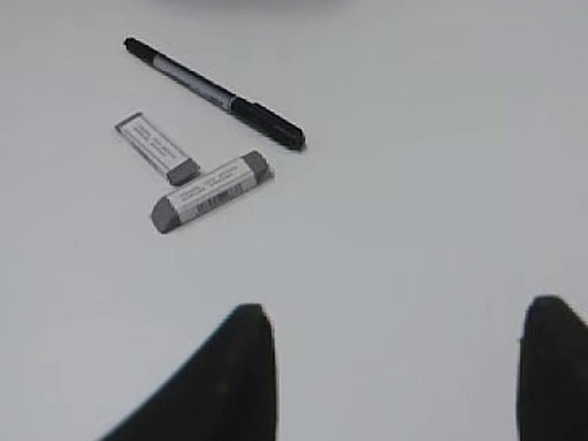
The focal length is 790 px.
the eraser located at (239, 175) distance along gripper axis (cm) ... 28.7
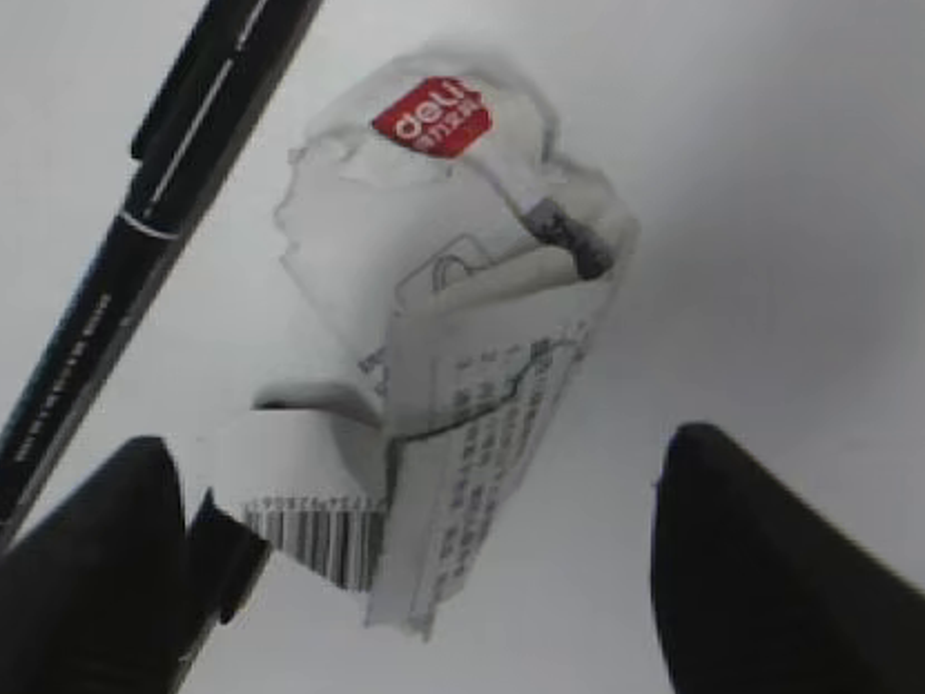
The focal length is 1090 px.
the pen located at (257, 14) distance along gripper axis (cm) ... 6.6
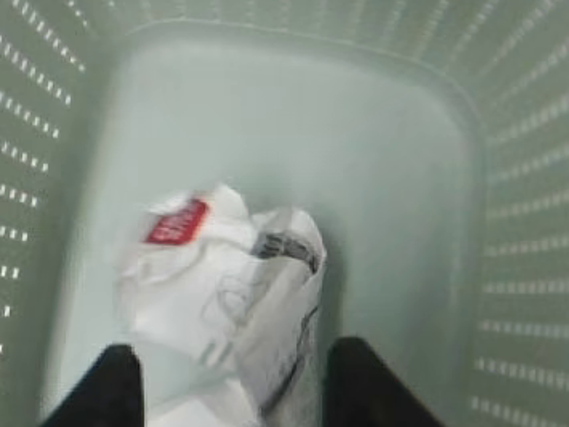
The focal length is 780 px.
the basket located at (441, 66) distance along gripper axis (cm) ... 12.1
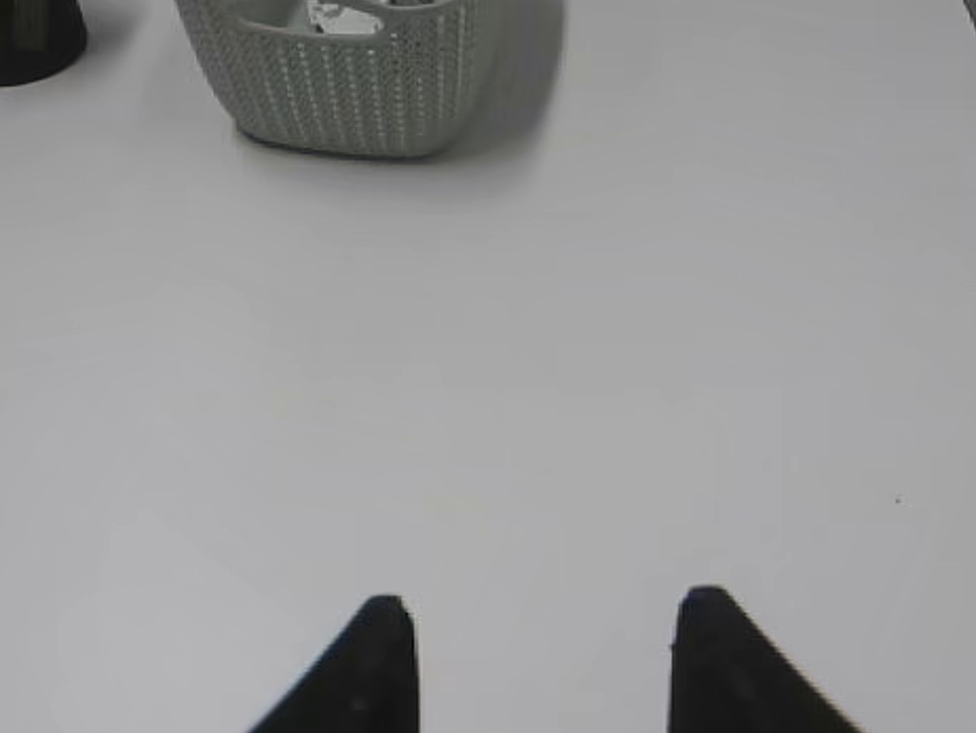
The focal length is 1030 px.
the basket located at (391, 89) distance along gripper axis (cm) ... 41.0
